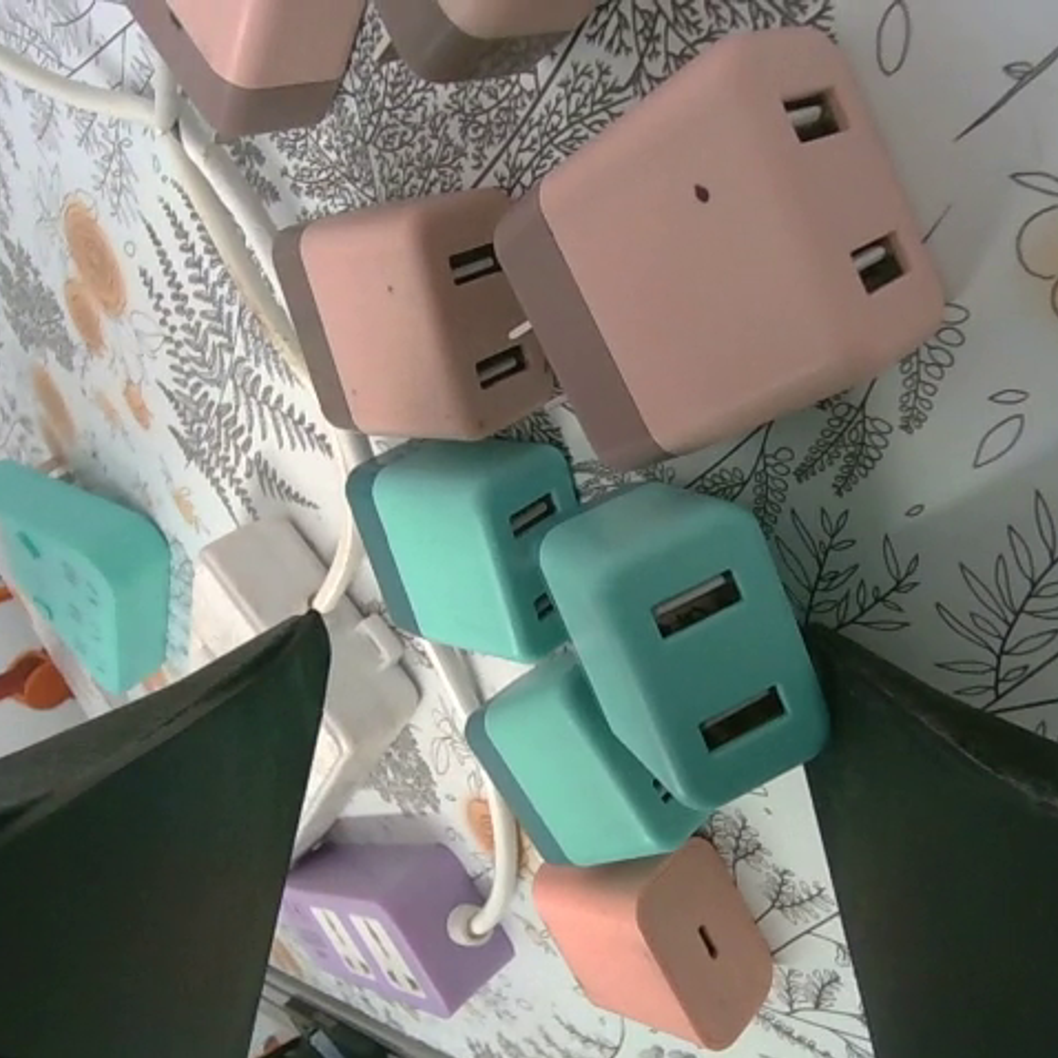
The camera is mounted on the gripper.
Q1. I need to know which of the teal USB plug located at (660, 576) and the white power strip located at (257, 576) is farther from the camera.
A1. The white power strip

